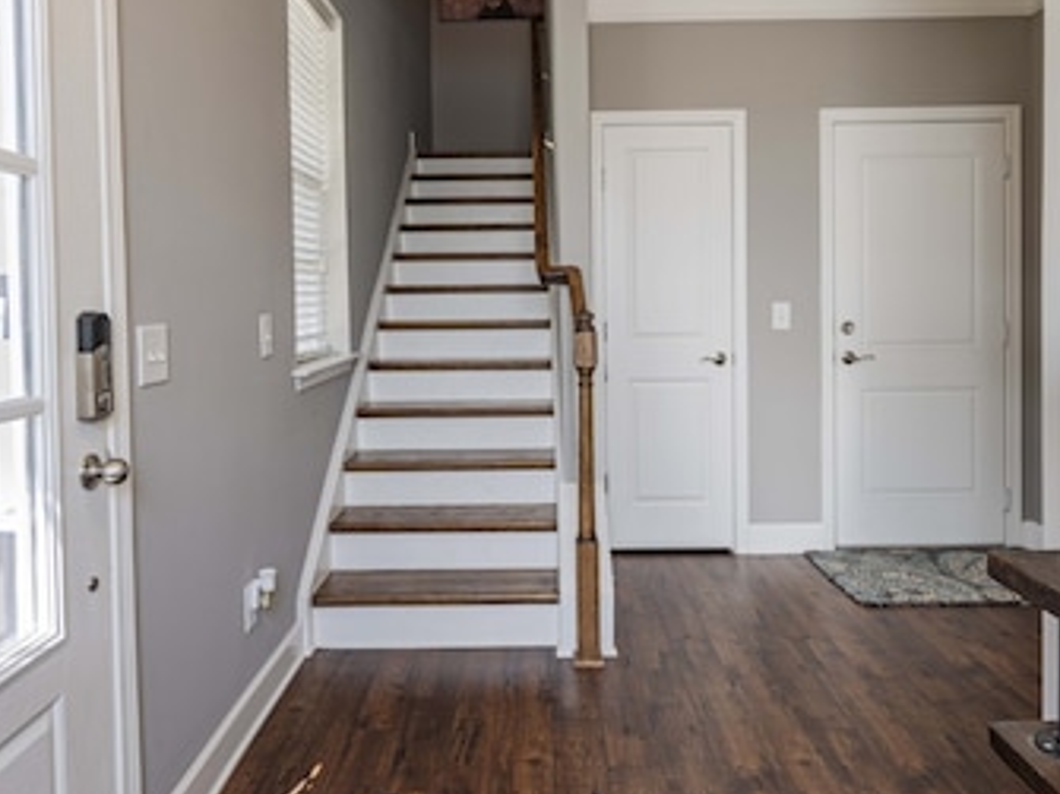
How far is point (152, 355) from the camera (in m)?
1.626
